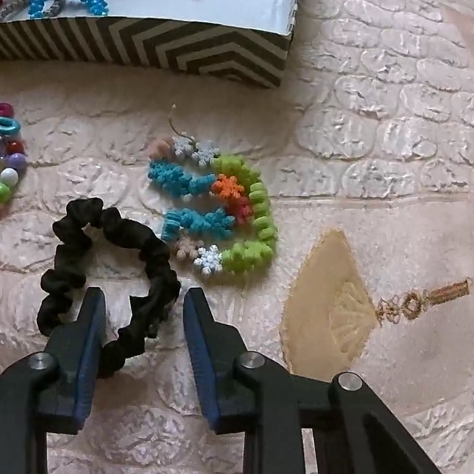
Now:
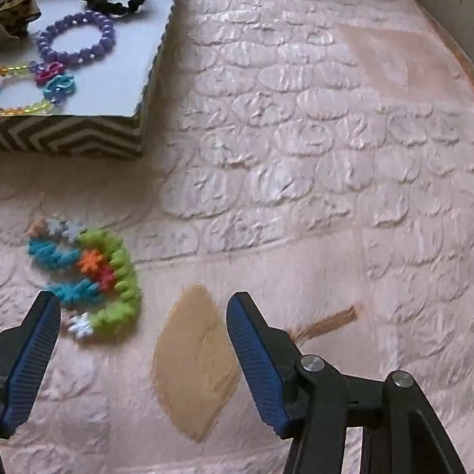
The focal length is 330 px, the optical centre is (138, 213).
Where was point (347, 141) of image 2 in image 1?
[462, 115]
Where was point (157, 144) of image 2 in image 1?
[292, 78]
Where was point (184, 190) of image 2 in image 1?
[322, 128]
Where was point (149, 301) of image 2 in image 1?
[285, 242]
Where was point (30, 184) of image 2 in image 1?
[150, 100]
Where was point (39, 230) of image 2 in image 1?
[163, 149]
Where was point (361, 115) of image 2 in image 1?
[472, 95]
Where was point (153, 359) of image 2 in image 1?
[284, 308]
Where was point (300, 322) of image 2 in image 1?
[426, 286]
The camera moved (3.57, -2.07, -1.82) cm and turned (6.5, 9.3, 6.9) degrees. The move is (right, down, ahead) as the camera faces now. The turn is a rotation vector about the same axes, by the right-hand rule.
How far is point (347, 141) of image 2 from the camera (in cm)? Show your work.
In image 1: (462, 115)
Lens distortion: too large to triangulate
Estimated depth ≈ 17.4 cm
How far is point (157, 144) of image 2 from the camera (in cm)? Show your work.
In image 1: (292, 78)
Lens distortion: too large to triangulate
Estimated depth ≈ 18.3 cm
